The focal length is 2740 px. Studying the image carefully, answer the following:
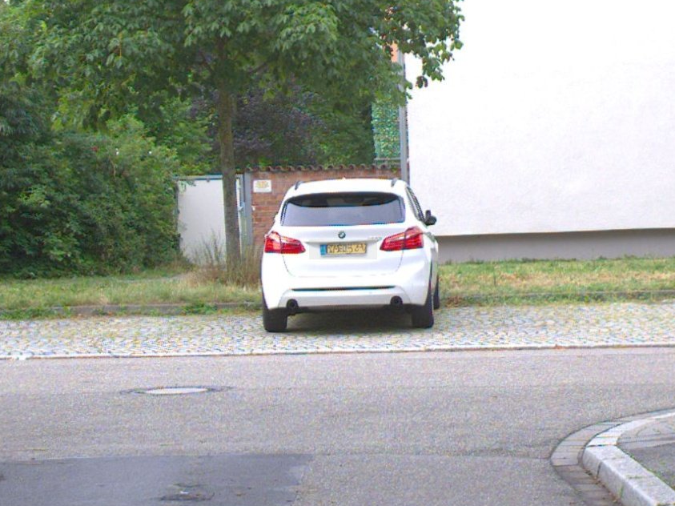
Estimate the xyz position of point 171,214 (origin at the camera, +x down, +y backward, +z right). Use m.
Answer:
(-0.60, -43.13, -2.61)

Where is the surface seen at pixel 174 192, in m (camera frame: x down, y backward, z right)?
(-0.96, -43.46, -2.59)

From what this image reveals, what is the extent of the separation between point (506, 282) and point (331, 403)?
58.4 ft

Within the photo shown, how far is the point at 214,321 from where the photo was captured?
3175 cm

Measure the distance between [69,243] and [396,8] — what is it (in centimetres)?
871

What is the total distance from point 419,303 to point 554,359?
379 cm

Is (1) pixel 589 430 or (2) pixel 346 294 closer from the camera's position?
(1) pixel 589 430

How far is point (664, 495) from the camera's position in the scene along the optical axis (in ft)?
42.0

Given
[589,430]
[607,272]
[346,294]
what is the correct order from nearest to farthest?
[589,430] < [346,294] < [607,272]

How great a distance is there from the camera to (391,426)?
1752 centimetres

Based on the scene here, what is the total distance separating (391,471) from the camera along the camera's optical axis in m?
14.8

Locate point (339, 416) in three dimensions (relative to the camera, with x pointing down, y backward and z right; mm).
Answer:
(1082, -18235, 8)

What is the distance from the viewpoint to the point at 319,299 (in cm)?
2818

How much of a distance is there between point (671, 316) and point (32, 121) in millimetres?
13974

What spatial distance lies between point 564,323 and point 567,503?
16.2 m

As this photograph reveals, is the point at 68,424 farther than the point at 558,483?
Yes

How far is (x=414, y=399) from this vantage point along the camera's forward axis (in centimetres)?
1944

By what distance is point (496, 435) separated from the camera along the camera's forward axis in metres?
16.8

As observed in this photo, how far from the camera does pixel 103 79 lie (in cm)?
3394

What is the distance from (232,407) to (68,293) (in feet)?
61.7

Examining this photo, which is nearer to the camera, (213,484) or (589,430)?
(213,484)

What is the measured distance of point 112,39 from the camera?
106ft

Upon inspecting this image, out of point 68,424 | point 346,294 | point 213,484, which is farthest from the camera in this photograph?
point 346,294
